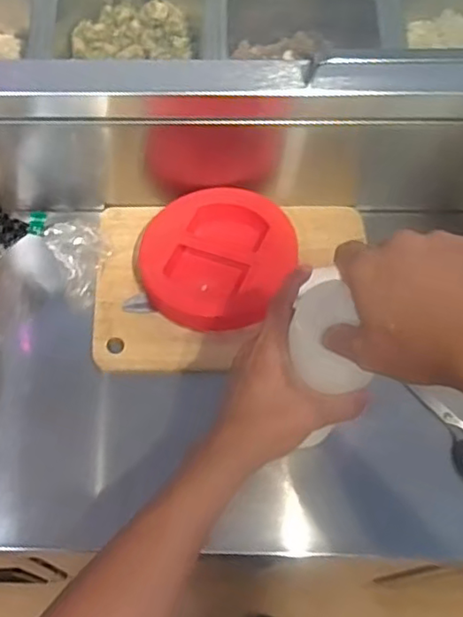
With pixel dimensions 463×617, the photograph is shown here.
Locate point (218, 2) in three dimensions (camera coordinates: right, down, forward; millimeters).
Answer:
(-17, -312, 628)

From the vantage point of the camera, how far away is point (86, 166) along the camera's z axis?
29.81 inches

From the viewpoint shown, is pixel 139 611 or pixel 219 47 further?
pixel 219 47

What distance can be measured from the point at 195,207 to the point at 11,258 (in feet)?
0.720

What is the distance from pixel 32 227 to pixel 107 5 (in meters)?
0.265

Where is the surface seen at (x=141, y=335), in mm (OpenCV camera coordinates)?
(-97, 28, 632)

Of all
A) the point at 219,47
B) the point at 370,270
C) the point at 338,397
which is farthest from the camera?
the point at 219,47

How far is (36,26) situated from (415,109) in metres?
0.391

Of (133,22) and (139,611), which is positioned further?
(133,22)

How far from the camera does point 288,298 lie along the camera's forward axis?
471mm

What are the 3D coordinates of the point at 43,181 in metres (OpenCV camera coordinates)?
(-0.236, -0.158, 0.738)

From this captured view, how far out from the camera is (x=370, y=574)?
4.397 ft

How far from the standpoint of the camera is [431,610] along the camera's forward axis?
4.389 ft

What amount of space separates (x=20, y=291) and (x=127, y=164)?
0.715ft

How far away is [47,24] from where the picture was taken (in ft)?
2.000

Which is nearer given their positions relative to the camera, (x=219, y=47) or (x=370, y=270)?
(x=370, y=270)

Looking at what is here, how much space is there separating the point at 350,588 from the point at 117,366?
962 mm

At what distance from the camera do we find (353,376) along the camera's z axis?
0.457 m

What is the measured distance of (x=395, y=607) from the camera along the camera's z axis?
1335 mm

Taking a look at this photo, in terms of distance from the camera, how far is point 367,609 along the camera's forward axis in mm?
1329

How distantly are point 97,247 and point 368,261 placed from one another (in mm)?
369

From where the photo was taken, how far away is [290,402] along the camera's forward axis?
0.452m

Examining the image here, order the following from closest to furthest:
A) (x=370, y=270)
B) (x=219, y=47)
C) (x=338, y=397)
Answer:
(x=370, y=270), (x=338, y=397), (x=219, y=47)
